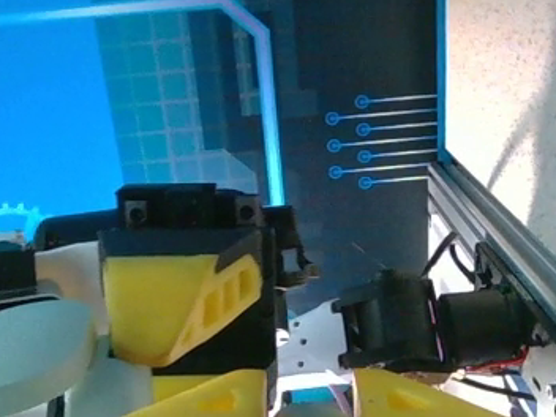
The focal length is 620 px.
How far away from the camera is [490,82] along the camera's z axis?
1.820 feet

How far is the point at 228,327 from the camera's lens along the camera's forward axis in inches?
9.99

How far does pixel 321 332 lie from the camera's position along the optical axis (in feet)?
1.672

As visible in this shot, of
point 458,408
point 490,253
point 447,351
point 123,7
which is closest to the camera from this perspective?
point 458,408

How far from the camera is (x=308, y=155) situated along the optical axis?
807 millimetres

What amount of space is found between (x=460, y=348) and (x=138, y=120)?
1.595 ft

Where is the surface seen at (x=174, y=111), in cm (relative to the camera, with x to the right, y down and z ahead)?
(-13.0, -12.3, 78.0)

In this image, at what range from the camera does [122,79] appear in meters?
0.764

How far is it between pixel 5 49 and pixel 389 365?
582 mm

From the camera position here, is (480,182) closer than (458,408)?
No

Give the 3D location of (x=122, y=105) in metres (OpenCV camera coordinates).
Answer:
(-0.194, -0.130, 0.776)

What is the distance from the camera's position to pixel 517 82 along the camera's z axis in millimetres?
492

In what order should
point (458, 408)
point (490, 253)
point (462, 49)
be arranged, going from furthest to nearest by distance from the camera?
point (462, 49) > point (490, 253) > point (458, 408)

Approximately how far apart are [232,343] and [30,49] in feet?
2.032

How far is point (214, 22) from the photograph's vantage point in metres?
0.741

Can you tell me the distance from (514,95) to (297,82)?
1.069ft

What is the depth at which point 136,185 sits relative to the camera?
259 millimetres

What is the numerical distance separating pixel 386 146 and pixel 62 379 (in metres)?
0.685

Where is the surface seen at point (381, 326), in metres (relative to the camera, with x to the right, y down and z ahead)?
(0.082, 0.093, 0.495)

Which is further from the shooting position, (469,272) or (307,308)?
(307,308)

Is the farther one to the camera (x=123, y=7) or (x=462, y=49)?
(x=123, y=7)

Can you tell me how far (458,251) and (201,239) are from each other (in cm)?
55.8

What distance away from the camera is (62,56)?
2.463 feet
